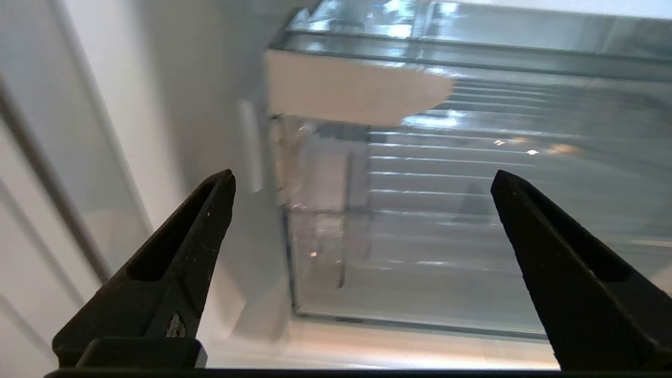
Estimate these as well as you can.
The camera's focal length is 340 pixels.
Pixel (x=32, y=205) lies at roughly 15.7 cm from the camera.
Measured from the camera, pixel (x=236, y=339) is 17.4 cm away.
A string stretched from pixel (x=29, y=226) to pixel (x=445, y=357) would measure 21.5 cm.
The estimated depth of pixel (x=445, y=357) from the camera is 17.3 cm.
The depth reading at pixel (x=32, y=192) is 15.3 cm.
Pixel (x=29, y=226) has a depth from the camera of 16.3 cm.
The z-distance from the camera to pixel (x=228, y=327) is 17.1 cm.
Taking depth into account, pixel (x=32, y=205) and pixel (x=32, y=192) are 0.8 cm apart.
